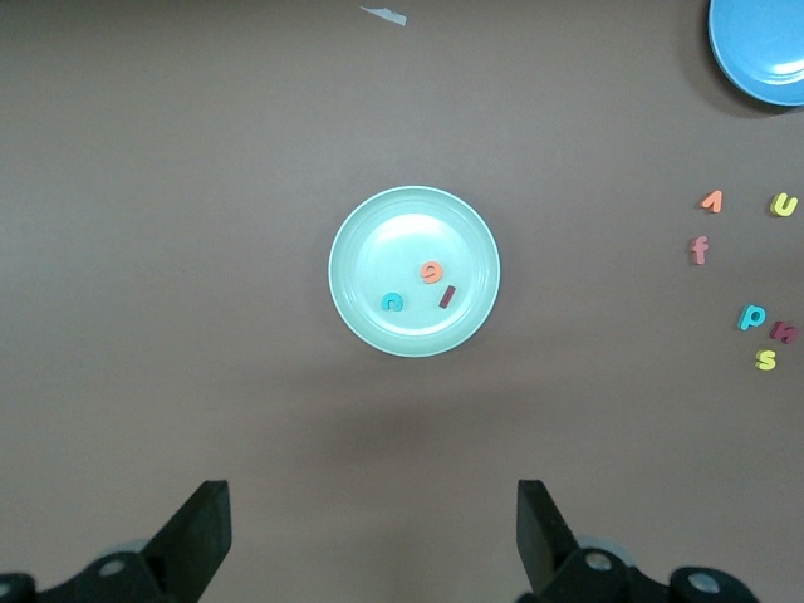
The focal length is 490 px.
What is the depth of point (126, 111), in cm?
56.4
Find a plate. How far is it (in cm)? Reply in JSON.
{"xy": [415, 258], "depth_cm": 57.8}
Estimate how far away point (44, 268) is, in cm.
58.7
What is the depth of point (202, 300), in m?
0.591
